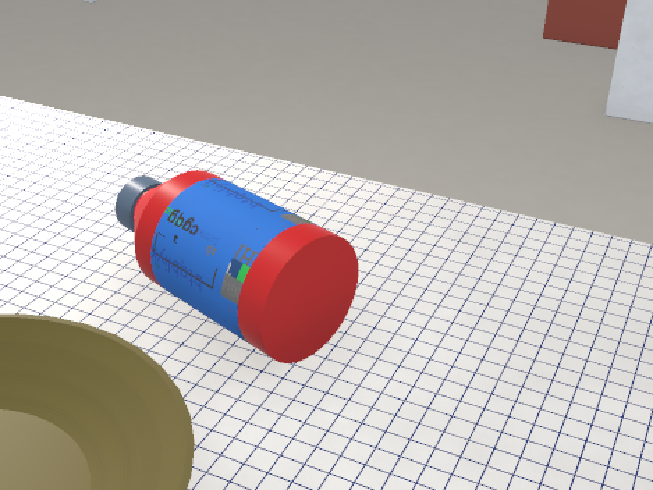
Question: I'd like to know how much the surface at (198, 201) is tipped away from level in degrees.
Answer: 19 degrees.

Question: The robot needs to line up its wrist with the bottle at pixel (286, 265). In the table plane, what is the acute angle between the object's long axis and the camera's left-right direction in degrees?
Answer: 43 degrees.

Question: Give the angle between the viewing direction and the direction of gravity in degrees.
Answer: 59 degrees.

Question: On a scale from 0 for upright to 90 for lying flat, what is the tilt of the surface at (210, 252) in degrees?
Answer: 37 degrees.

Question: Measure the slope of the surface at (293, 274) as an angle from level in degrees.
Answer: 90 degrees.

